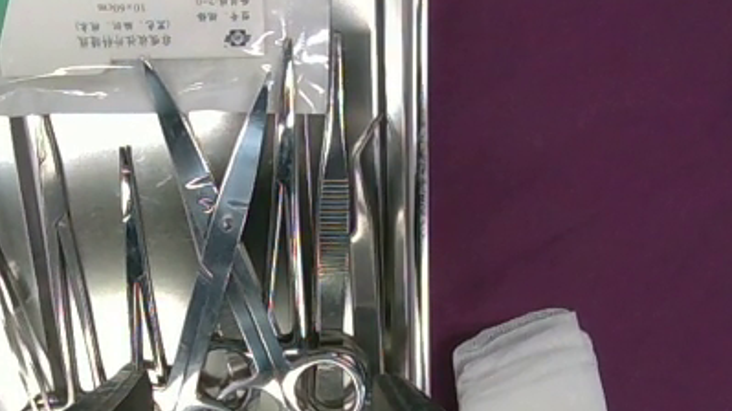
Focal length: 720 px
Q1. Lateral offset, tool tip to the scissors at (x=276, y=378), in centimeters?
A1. Right: 0.2 cm

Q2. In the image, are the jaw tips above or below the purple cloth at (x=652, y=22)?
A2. Below

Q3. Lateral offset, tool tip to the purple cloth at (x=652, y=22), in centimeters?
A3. Right: 12.1 cm

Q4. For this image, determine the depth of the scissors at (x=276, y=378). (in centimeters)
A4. Roughly 24.7 cm

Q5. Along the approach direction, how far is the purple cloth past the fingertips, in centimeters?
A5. Roughly 12.8 cm

